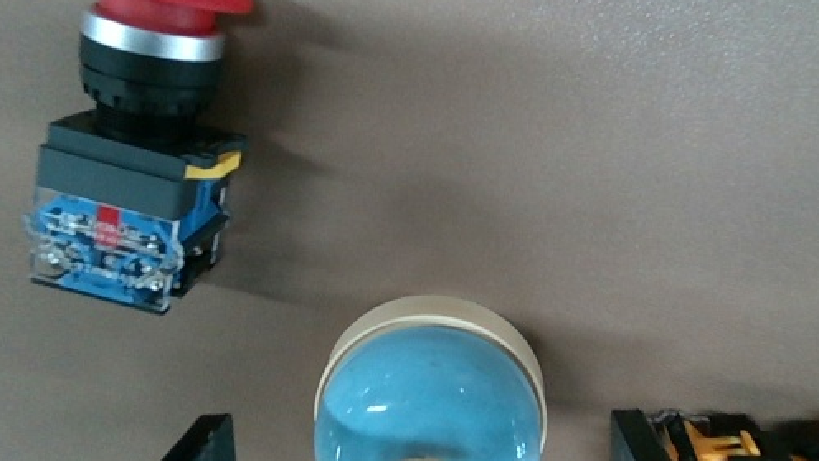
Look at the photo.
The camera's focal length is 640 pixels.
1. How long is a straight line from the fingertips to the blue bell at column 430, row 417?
~0.017 meters
